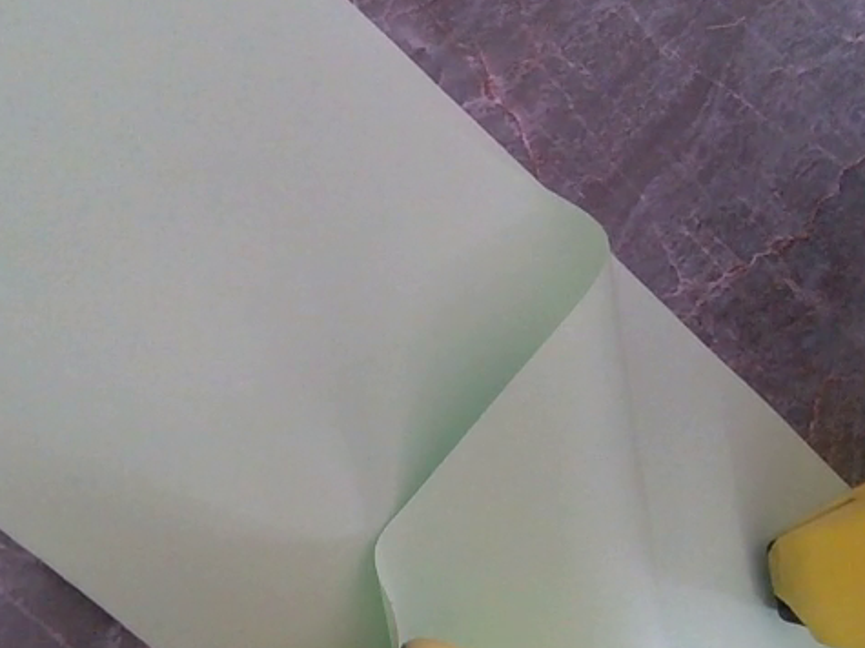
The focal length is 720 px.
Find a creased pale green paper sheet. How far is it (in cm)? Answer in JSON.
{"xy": [190, 275], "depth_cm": 10.3}
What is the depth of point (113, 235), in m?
0.100
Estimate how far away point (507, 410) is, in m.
0.114
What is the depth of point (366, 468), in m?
0.106
